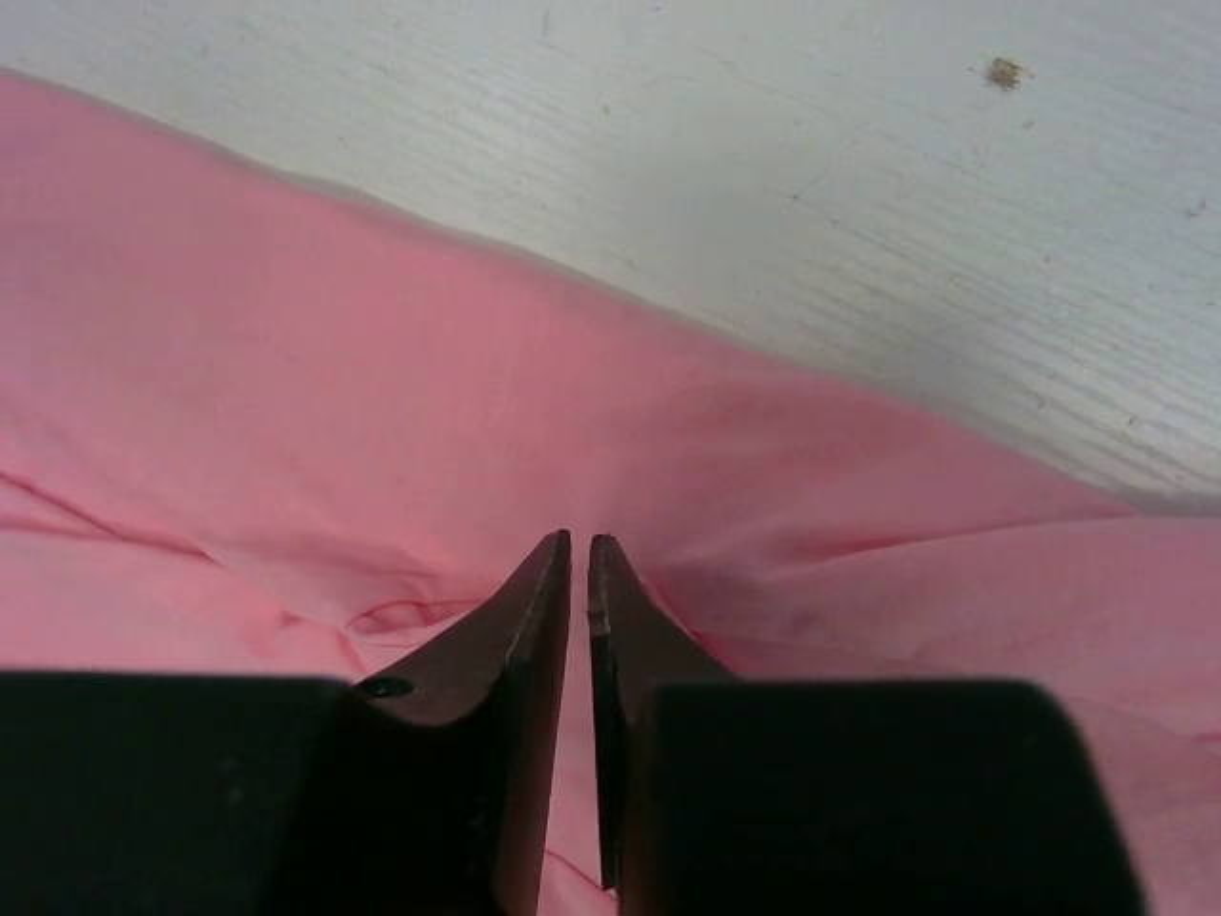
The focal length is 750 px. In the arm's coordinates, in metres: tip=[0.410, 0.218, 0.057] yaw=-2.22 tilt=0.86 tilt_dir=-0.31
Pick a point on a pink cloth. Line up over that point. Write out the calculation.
Pink cloth: at (287, 382)
Going straight down, the gripper lands at: (637, 526)
Error right in the picture ≈ -0.110 m
Error up in the picture ≈ 0.034 m
Picture right, in the arm's axes = (cos(yaw), sin(yaw)) = (cos(-2.22), sin(-2.22)) = (-0.605, -0.797)
Picture up, in the arm's axes = (-sin(yaw), cos(yaw)) = (0.797, -0.605)
Move = error right · picture right + error up · picture up = -0.110 · (-0.605, -0.797) + 0.034 · (0.797, -0.605) = (0.094, 0.067) m
New position = tip + move = (0.410, 0.218) + (0.094, 0.067) = (0.504, 0.285) m
Distance to move = √(0.094² + 0.067²) = 0.115 m
Lined up before the move (within 0.02 m)? 0.115 ≥ 0.02, so no
